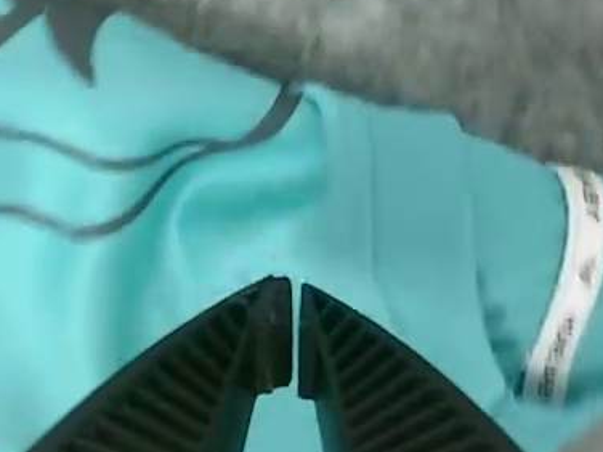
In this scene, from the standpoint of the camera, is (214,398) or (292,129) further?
(292,129)

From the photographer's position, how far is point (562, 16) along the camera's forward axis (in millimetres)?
156

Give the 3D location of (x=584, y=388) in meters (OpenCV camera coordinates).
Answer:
(0.063, 0.036, 0.161)

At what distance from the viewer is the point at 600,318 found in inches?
6.28

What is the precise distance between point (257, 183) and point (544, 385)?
0.079 m

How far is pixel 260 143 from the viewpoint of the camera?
0.140 metres

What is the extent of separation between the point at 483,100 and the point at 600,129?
29 mm

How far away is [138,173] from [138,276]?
2.1cm

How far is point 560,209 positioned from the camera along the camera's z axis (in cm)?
15.4

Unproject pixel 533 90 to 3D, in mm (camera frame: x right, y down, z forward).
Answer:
(53, -31, 162)

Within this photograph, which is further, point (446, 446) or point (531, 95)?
point (531, 95)

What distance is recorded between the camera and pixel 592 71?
16.0cm

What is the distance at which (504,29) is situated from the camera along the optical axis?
15.7 cm

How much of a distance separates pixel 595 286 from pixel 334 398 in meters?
0.083

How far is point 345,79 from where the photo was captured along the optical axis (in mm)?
161

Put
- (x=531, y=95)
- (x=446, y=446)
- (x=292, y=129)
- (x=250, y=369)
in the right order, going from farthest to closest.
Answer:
(x=531, y=95) > (x=292, y=129) > (x=250, y=369) > (x=446, y=446)

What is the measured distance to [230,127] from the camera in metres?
0.140

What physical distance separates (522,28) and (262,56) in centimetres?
5.8

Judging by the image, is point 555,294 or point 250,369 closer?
point 250,369

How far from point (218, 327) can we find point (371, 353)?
25mm

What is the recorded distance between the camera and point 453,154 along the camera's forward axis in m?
0.145

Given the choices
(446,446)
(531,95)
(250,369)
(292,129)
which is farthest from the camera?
(531,95)

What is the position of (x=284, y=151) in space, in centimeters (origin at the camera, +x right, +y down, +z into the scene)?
(-0.3, -1.5, 14.1)
